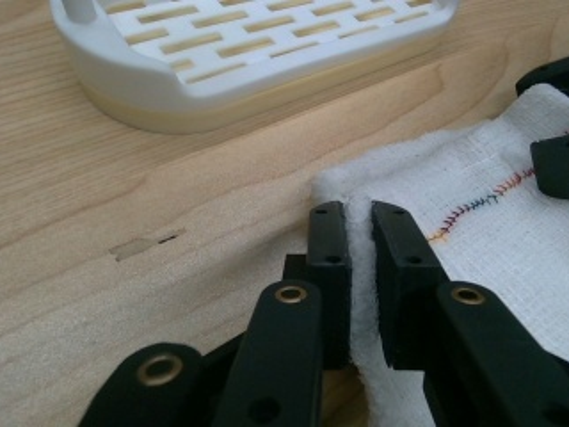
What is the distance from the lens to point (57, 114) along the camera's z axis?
0.421 ft

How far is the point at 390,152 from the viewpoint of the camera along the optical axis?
0.125 m

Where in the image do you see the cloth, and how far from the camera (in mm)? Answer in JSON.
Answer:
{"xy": [562, 258], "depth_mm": 103}

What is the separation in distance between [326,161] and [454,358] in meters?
0.087

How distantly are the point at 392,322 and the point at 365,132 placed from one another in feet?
0.283

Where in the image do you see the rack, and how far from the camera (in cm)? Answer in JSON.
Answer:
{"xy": [244, 45], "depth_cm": 14.0}

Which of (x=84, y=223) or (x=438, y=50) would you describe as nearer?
(x=84, y=223)

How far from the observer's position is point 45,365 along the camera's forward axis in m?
0.091

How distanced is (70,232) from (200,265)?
36 millimetres

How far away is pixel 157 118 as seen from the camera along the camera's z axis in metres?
0.124

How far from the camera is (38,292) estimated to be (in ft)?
0.326

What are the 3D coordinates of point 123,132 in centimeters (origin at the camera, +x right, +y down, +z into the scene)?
(-5.1, -2.6, 12.8)

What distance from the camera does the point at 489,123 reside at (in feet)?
0.457

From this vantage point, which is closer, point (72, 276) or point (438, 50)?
point (72, 276)

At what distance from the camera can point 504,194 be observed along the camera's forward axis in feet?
0.376

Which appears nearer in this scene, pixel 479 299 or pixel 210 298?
pixel 479 299

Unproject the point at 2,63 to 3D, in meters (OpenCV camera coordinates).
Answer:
(-0.094, -0.050, 0.137)

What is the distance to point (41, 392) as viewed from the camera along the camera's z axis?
8.9 centimetres

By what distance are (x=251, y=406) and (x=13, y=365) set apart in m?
0.071
